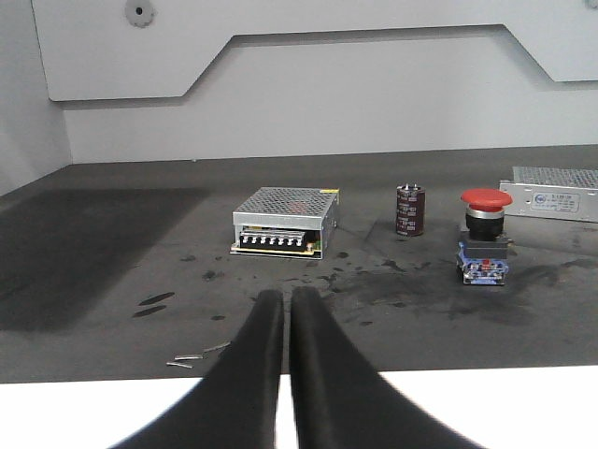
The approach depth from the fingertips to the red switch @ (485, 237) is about 24.6 cm.
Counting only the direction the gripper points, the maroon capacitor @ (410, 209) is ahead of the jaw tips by 36.1 cm.
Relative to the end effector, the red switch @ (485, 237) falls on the right.
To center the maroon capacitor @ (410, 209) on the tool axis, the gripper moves 13.9 cm right and 11.8 cm down.
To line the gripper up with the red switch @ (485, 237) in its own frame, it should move 16.8 cm right and 9.6 cm down.
